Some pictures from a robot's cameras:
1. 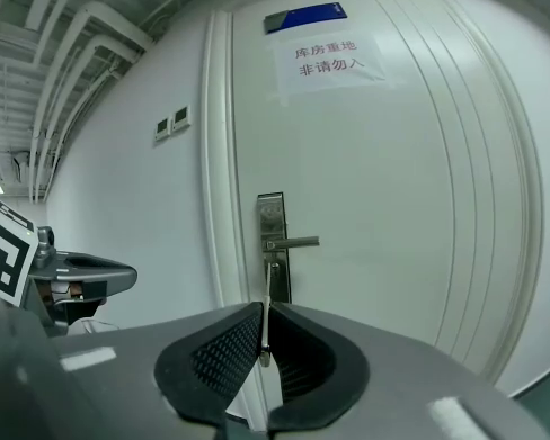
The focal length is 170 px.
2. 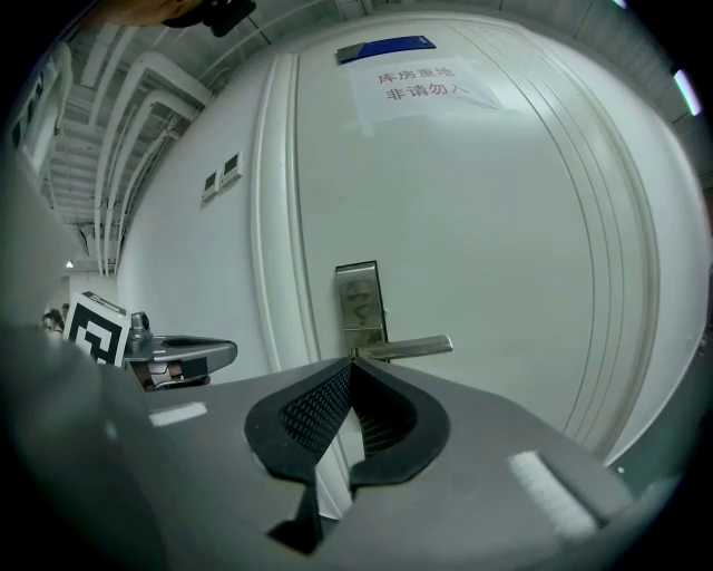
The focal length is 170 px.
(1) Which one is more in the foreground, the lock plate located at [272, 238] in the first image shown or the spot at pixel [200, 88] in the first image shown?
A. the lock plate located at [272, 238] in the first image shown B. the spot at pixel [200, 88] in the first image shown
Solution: A
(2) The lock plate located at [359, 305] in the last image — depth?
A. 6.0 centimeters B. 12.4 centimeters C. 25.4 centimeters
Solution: C
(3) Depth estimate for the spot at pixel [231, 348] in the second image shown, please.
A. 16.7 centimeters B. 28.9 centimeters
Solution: A
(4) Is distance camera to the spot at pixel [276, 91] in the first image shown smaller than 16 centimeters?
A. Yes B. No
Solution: B
